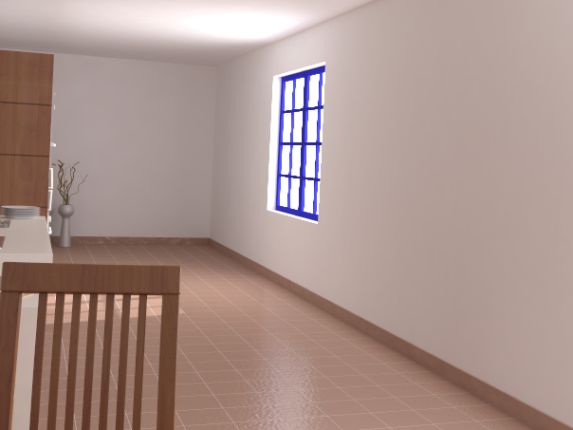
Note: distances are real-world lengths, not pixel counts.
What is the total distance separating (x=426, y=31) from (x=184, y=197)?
6.91 metres

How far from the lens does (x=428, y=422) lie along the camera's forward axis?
419 cm

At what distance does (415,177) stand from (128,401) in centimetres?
233

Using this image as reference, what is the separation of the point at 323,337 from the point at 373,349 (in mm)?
475

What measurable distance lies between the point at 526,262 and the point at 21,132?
4194mm

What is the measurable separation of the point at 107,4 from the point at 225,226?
4.37 metres

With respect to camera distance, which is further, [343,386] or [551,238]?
[343,386]

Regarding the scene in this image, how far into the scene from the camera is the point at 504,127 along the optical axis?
4460 millimetres

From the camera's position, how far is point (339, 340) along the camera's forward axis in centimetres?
603

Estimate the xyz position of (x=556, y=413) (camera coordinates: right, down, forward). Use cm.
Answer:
(129, 95, 397)

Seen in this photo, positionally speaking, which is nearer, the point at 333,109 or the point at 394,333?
the point at 394,333

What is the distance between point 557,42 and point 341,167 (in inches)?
121

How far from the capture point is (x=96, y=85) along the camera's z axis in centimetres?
1140

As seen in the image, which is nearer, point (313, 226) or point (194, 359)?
point (194, 359)

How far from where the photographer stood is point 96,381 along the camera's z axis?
479cm

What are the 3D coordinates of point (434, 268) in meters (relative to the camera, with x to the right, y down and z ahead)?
(0.93, 0.33, 5.24)

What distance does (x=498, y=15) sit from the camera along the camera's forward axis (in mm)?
4535

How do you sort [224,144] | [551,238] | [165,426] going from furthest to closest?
[224,144]
[551,238]
[165,426]

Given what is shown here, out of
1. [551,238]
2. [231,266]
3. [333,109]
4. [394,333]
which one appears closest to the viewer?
[551,238]

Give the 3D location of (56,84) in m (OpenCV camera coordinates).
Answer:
(-3.00, -1.71, 11.26)

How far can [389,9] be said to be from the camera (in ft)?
19.7

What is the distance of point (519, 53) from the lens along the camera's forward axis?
4.32 metres

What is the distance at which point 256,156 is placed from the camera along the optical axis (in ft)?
31.4
